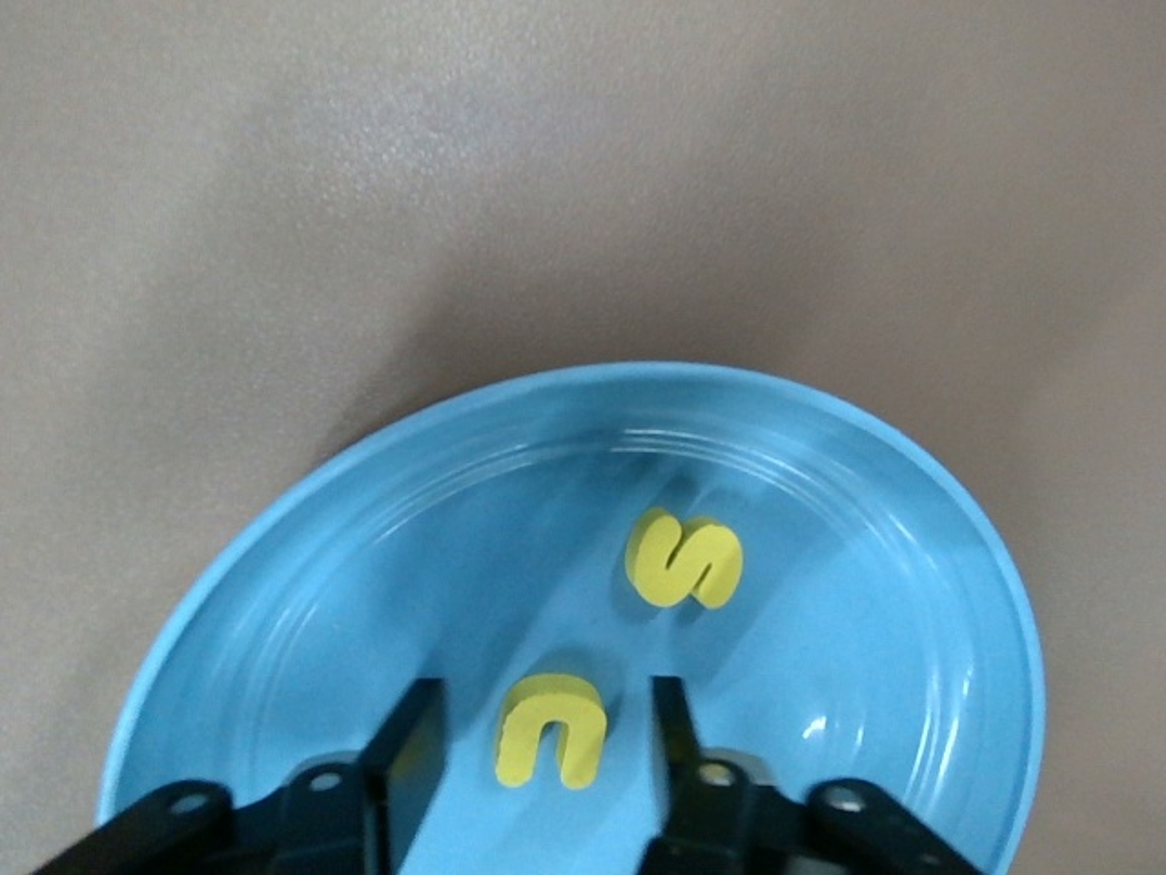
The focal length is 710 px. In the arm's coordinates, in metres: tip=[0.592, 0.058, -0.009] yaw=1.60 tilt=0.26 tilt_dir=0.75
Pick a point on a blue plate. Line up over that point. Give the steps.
Blue plate: at (450, 547)
Going straight down, the gripper lands at: (544, 712)
Error right in the picture: about -0.019 m
Error up in the picture: about 0.045 m
Picture right, in the arm's axes = (cos(yaw), sin(yaw)) = (cos(1.60), sin(1.60)) = (-0.029, 1.000)
Picture up, in the arm's axes = (-sin(yaw), cos(yaw)) = (-1.000, -0.029)
Move = error right * picture right + error up * picture up = -0.019 * (-0.029, 1.000) + 0.045 * (-1.000, -0.029) = (-0.044, -0.020) m
Goal = tip + move = (0.592, 0.058) + (-0.044, -0.020) = (0.548, 0.038) m
Distance to move = sqrt((-0.044)^2 + (-0.020)^2) = 0.048 m
Lined up before moving (within 0.02 m)? 0.048 >= 0.02, so no
